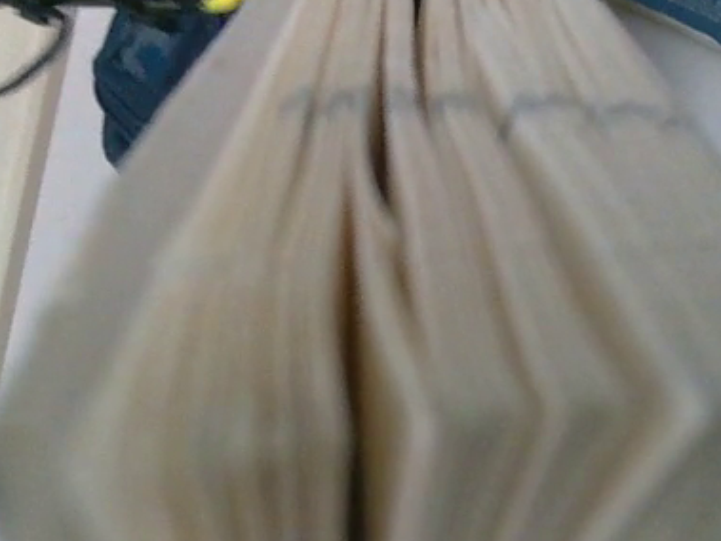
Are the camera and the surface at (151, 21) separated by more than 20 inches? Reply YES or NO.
NO
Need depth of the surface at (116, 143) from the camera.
about 22.1 inches
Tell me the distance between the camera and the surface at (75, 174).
about 29.6 inches
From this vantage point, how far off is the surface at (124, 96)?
about 21.2 inches
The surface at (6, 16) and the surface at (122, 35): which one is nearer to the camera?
the surface at (122, 35)
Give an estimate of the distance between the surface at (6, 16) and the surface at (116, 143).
about 16.3 inches
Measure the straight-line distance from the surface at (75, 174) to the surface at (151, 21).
about 17.2 inches
